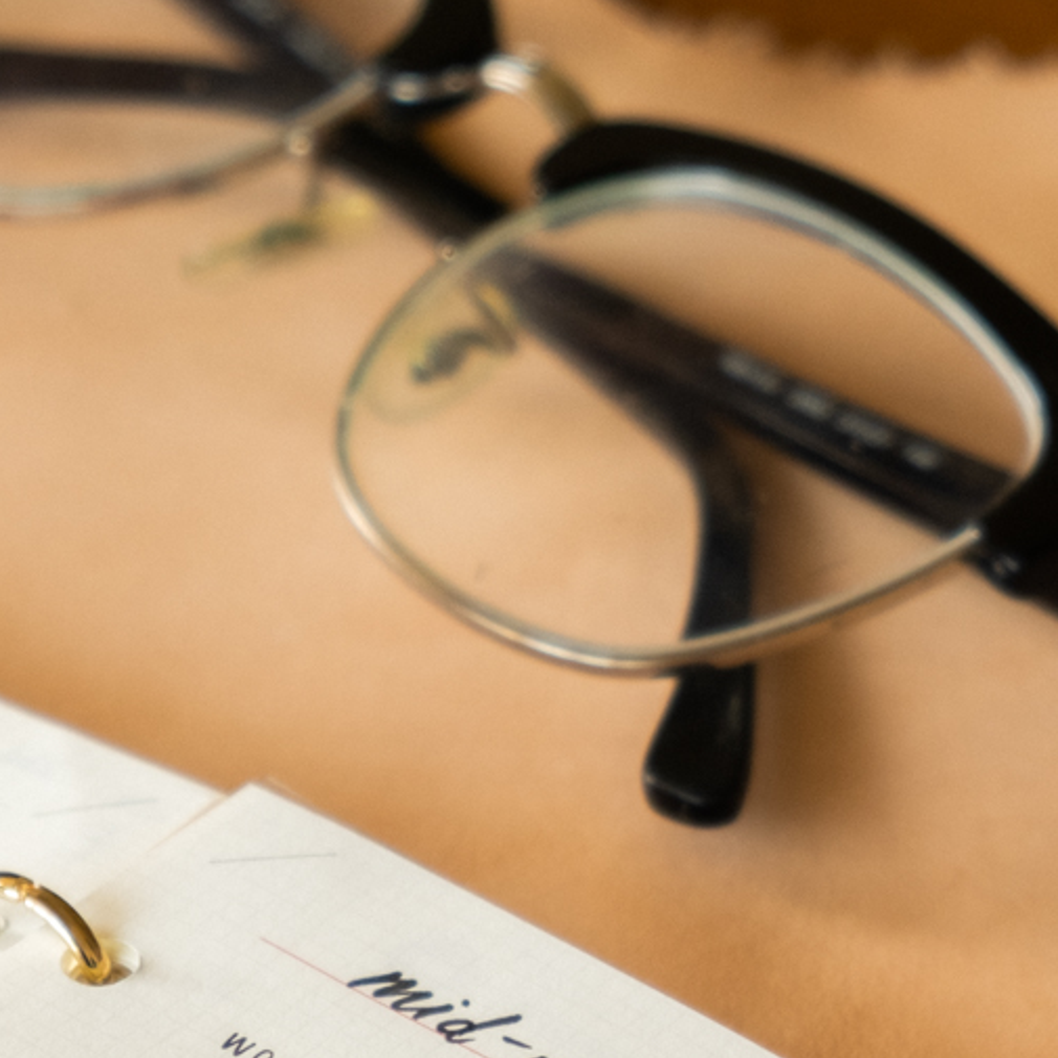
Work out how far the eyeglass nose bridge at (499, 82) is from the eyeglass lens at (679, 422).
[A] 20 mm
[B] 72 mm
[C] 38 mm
[C]
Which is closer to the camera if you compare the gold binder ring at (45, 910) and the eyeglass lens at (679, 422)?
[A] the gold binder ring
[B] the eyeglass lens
[A]
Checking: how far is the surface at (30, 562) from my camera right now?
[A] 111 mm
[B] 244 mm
[B]
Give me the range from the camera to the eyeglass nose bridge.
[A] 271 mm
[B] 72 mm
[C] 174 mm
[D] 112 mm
[A]
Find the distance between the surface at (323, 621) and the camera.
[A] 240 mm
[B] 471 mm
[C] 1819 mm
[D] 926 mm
[A]
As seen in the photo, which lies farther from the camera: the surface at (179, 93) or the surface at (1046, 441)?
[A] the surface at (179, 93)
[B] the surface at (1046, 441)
[A]
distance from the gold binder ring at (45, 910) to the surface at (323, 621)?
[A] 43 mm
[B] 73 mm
[A]
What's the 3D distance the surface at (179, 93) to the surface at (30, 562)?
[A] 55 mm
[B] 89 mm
[A]
